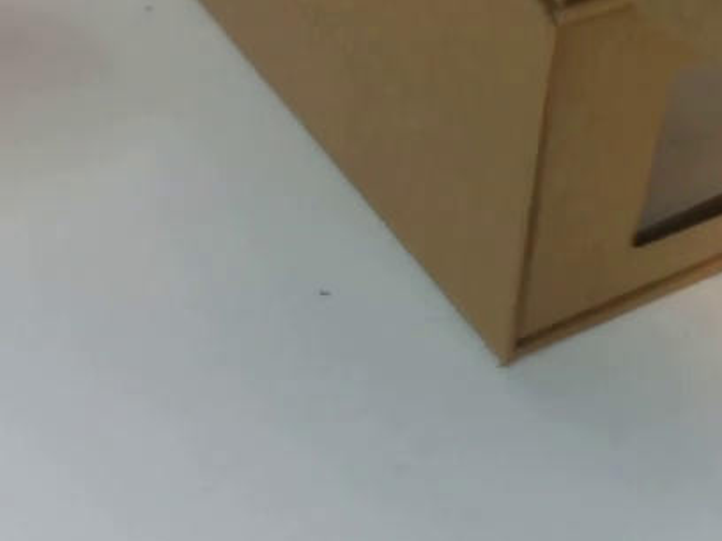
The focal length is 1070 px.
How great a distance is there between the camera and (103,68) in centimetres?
52.9

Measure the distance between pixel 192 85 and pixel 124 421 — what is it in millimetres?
201

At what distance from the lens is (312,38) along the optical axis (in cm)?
43.5

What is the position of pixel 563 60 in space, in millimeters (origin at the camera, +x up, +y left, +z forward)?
(57, -55, 291)

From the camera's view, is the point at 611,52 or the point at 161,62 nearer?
the point at 611,52

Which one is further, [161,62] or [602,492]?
[161,62]

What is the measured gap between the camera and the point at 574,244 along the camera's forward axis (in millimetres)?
354

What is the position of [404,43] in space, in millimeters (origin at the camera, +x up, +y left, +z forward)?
(76, -15, 360)

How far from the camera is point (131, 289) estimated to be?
420 mm

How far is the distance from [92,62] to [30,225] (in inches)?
4.65

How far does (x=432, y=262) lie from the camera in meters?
0.410

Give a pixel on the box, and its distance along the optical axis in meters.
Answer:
(402, 87), 0.375 meters

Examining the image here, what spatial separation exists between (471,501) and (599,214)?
0.103 metres

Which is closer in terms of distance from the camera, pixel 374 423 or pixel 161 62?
pixel 374 423

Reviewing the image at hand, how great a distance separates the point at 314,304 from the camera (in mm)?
410

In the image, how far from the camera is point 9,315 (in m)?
0.412

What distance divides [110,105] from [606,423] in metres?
0.277

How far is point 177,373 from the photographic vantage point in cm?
38.8
